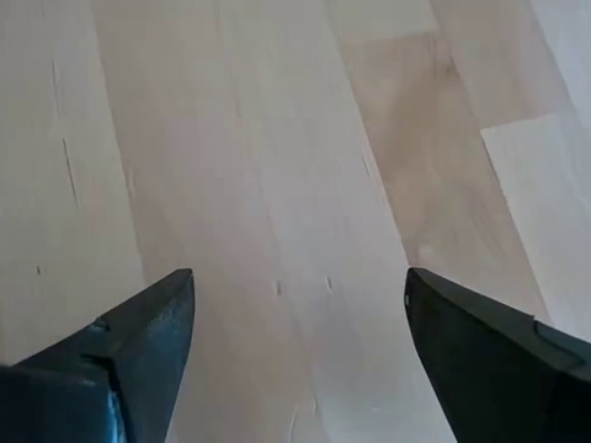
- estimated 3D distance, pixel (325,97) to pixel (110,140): 84 mm
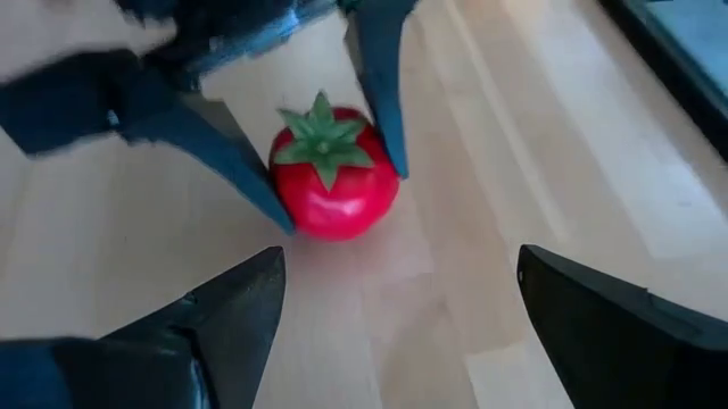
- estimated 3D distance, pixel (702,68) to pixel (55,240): 478 mm
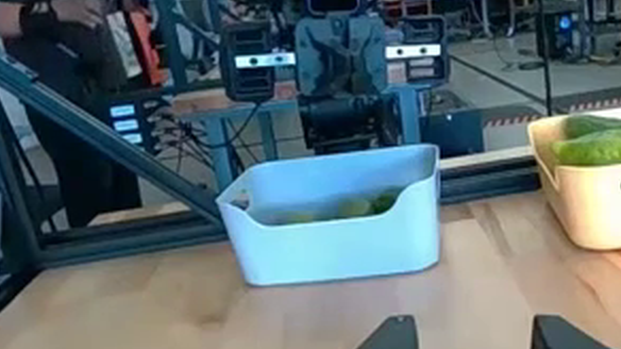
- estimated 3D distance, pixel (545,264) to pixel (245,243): 262 mm
